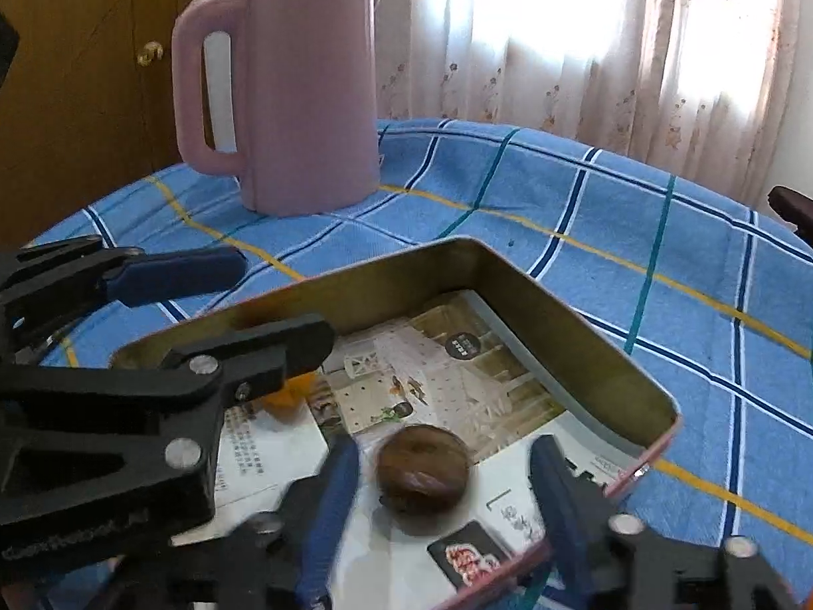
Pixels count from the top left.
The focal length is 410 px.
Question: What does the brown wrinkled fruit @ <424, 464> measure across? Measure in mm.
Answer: 34

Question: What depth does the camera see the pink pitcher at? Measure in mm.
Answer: 237

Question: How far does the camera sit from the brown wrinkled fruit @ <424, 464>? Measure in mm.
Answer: 138

